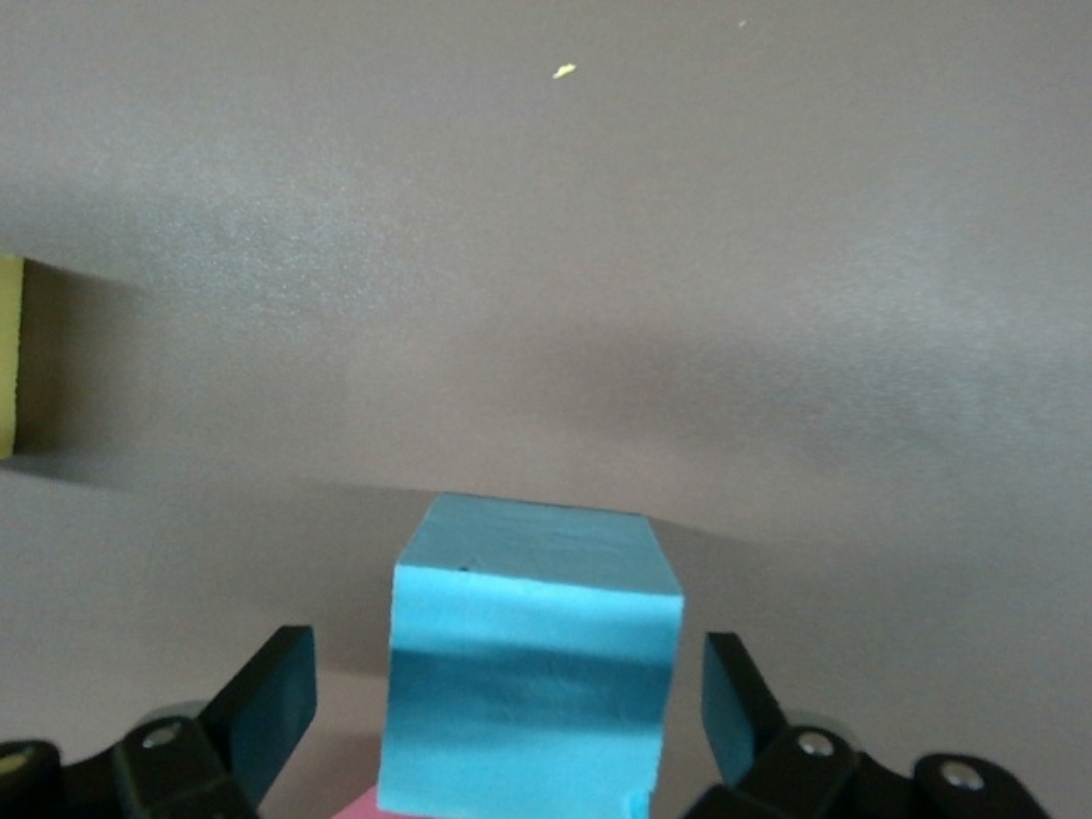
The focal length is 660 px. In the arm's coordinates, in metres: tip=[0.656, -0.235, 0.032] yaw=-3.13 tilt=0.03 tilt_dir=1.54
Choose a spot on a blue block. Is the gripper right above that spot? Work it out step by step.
Blue block: pixel (526, 674)
Spot straight below the gripper: (509, 666)
Offset right in the image ~ 0.005 m
Offset up in the image ~ 0.009 m
Image right, in the arm's axes = (cos(yaw), sin(yaw)) = (cos(-3.13), sin(-3.13)) = (-1.000, -0.012)
Image up, in the arm's axes = (-sin(yaw), cos(yaw)) = (0.012, -1.000)
Move = offset right * image right + offset up * image up = 0.005 * (-1.000, -0.012) + 0.009 * (0.012, -1.000) = (-0.005, -0.009) m
New position = tip + move = (0.656, -0.235) + (-0.005, -0.009) = (0.651, -0.244) m
Length of the move = sqrt((-0.005)**2 + (-0.009)**2) = 0.010 m
Lined up (within 0.02 m)? 0.010 < 0.02, so yes
